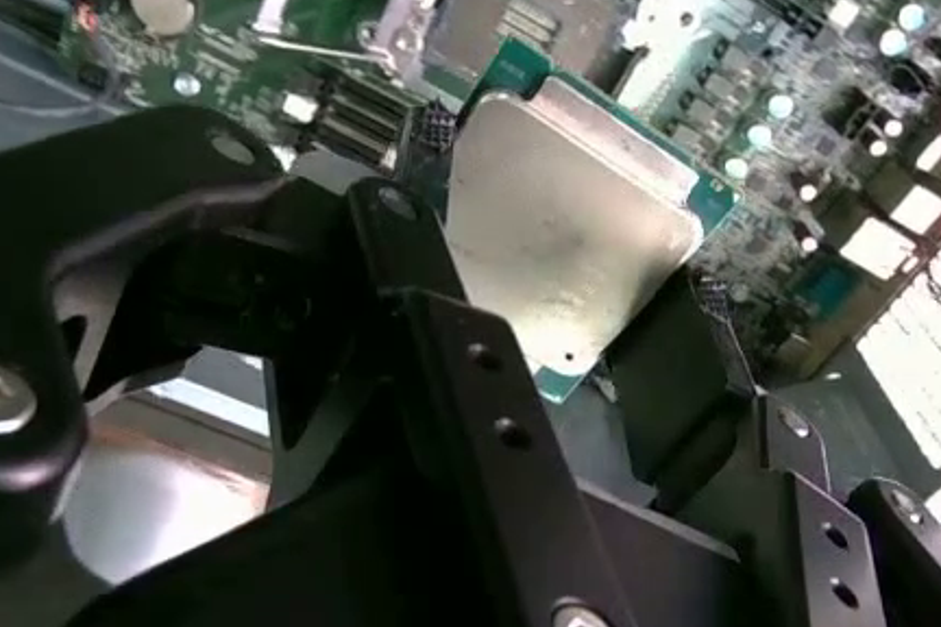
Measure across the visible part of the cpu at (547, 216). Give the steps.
True size: about 4.4 cm
Endpoints: (453, 137), (646, 300)
Size in pixels = sqrt((646 - 453)^2 + (300 - 137)^2) = 253 px
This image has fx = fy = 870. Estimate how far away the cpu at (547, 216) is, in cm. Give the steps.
Distance from the camera = focal length * true size / size in pixels = 870 * 4.4 / 253 = 15.1 cm
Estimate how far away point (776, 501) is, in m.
0.106
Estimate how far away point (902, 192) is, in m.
0.325
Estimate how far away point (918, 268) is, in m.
0.327
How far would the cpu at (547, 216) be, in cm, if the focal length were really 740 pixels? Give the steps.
Distance from the camera = focal length * true size / size in pixels = 740 * 4.4 / 253 = 12.9 cm
